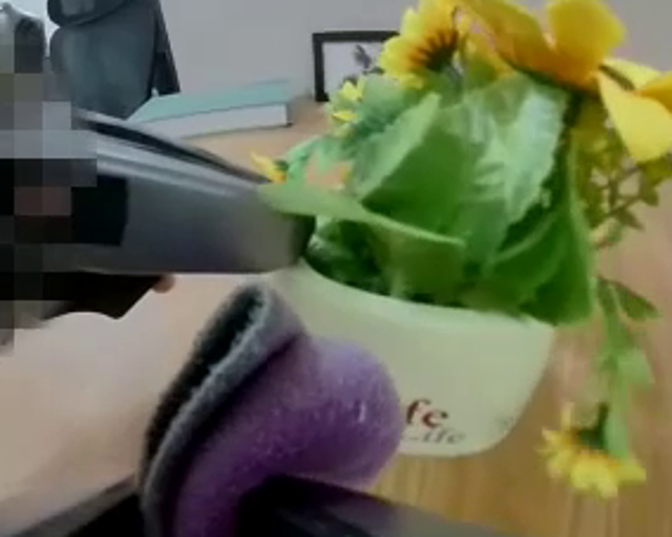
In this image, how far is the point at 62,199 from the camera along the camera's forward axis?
62 mm

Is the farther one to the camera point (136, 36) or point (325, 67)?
point (136, 36)

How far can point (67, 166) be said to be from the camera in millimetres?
61

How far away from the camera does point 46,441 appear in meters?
0.13

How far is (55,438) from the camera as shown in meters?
0.13

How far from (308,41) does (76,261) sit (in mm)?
617

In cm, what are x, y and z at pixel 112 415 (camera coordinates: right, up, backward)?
(-10.8, -7.7, -14.6)

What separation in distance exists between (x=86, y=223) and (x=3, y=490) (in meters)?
0.16

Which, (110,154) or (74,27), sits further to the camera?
(74,27)

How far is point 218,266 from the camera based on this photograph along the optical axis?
99mm

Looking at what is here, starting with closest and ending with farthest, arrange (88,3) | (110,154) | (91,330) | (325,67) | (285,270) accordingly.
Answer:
1. (110,154)
2. (285,270)
3. (91,330)
4. (325,67)
5. (88,3)

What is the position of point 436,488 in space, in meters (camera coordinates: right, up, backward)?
(0.048, -0.091, -0.145)

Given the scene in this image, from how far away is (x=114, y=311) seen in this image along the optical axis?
0.416 ft

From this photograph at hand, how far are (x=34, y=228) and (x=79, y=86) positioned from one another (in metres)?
1.07

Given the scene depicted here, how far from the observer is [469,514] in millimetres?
138

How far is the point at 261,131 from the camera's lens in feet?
1.55

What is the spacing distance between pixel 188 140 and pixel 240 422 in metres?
0.47
